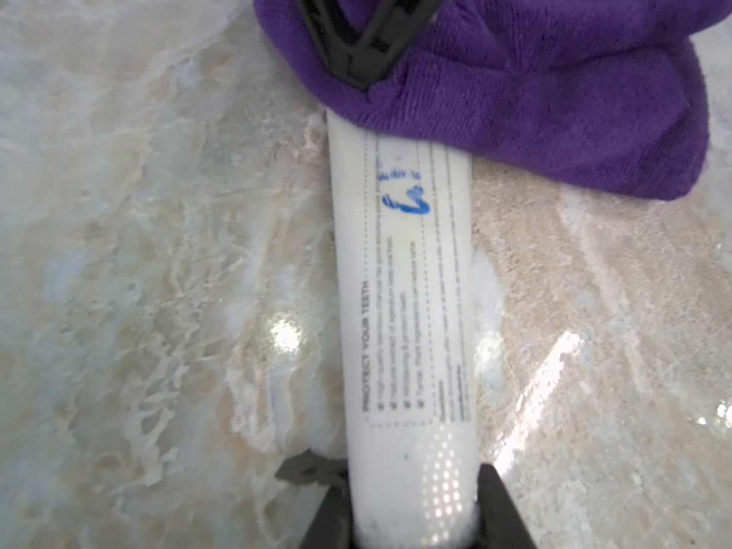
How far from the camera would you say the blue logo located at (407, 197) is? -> about 10.1 cm
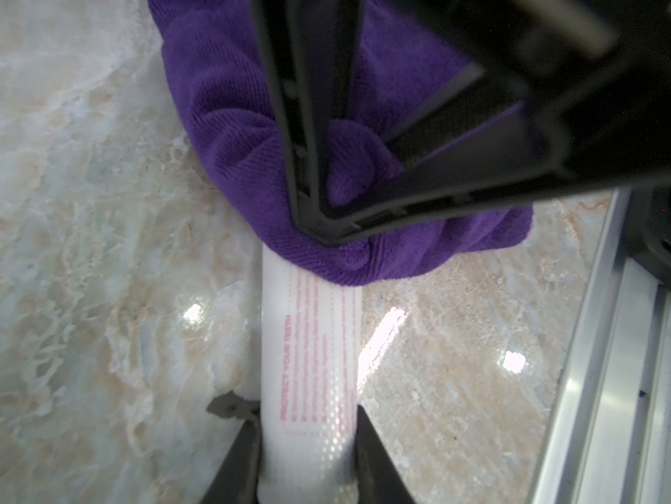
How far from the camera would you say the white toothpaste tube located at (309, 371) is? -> about 8.5 cm
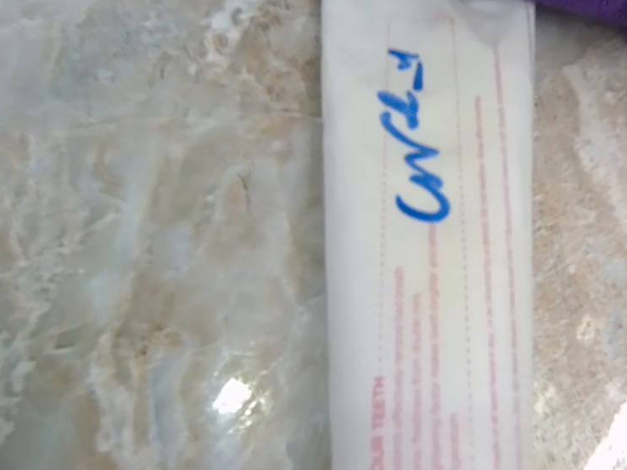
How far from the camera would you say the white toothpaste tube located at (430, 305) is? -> about 9.4 cm
